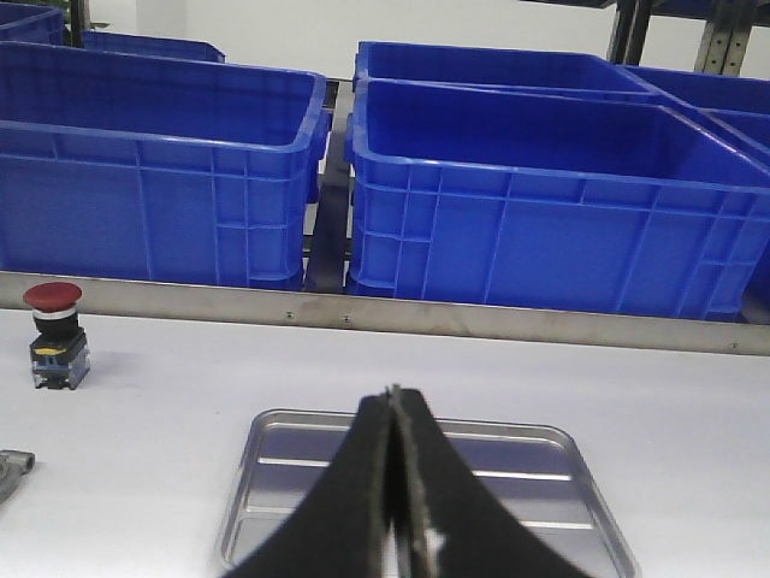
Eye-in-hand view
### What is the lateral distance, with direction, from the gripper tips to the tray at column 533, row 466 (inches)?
Close to 4.1 in right.

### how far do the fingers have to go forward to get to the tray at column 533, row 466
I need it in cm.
That'd be 25.6 cm.

